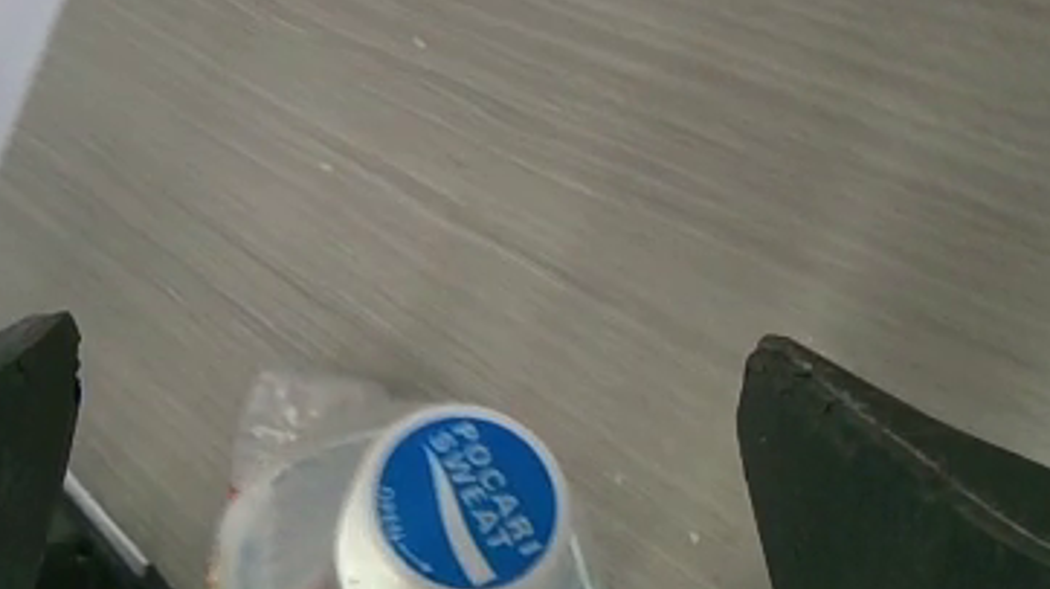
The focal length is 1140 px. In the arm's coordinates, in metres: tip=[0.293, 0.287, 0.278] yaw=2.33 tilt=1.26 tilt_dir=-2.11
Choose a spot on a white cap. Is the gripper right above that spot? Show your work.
White cap: at (453, 538)
Where the gripper would land: (951, 468)
Offset right in the image ≈ 0.001 m
Offset up in the image ≈ -0.023 m
Image right, in the arm's axes = (cos(yaw), sin(yaw)) = (cos(2.33), sin(2.33)) = (-0.688, 0.725)
Image up, in the arm's axes = (-sin(yaw), cos(yaw)) = (-0.725, -0.688)
Move = offset right × image right + offset up × image up = 0.001 × (-0.688, 0.725) + (-0.023) × (-0.725, -0.688) = (0.016, 0.017) m
New position = tip + move = (0.293, 0.287) + (0.016, 0.017) = (0.309, 0.304) m
Distance to move = √(0.016² + 0.017²) = 0.023 m
Lined up (within 0.02 m)? 0.023 ≥ 0.02, so no
